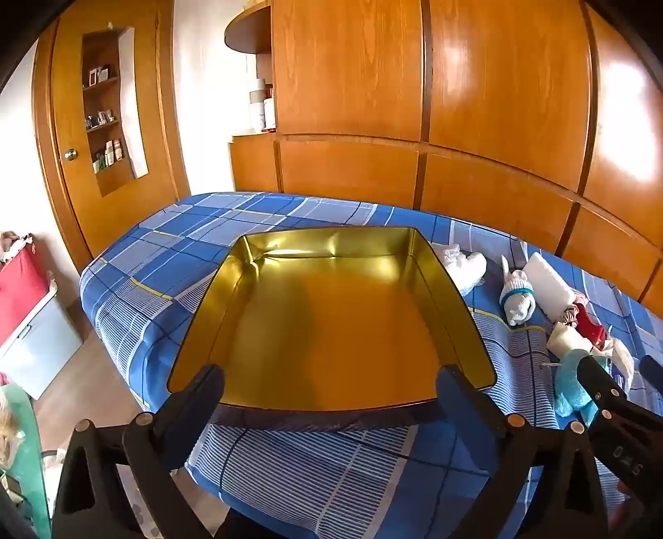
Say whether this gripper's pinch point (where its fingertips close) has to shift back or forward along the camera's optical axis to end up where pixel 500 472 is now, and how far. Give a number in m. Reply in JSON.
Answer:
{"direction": "back", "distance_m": 0.088}

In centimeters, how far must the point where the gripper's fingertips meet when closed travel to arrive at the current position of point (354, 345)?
13.9

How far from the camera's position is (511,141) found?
1.146 feet

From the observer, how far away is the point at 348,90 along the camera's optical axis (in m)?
0.439

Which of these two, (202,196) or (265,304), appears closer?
(265,304)

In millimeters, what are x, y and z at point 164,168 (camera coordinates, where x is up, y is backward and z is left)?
(840, -1359, 1151)

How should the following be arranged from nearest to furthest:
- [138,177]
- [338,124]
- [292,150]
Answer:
1. [338,124]
2. [292,150]
3. [138,177]

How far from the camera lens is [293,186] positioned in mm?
663

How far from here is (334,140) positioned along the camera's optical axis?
21.08 inches

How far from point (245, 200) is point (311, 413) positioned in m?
0.613

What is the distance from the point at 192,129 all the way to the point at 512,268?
1.862 m

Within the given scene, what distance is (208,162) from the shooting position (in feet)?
4.645

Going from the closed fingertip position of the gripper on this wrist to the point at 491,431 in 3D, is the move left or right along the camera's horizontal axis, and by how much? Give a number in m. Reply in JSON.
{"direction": "right", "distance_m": 0.050}

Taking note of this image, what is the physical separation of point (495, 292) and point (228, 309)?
0.376 m

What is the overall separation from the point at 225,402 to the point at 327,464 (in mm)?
113

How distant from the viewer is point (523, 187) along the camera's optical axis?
0.390 m

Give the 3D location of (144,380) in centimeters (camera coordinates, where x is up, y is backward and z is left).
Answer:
(-10.9, -23.1, 22.1)

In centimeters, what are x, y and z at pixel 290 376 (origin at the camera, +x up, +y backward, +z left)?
(-8.6, -23.8, 3.9)

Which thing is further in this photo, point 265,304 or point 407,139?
point 407,139

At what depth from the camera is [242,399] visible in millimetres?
217

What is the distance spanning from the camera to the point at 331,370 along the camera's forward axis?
0.244 m

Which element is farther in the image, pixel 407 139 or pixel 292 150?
pixel 292 150

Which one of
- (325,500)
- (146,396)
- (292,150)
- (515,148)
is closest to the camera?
(325,500)

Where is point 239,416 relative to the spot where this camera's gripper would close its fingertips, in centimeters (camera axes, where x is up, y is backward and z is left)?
(-6.5, -4.2, 7.0)

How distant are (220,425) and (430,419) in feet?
0.612

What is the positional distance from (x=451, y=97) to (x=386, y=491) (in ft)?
2.005

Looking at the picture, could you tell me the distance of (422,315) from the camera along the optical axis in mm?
293
